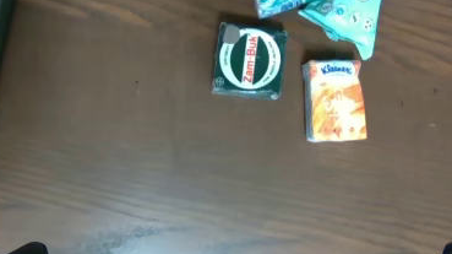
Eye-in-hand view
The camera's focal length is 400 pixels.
Operator: Turning the photo upside down by spinning it 180 degrees, on which side would the orange pack appear, left or right?
Robot: left
Operator: Placing a thin print of this photo face up on a lightbox and looking down, which side would the orange pack appear on: left or right?
Robot: right
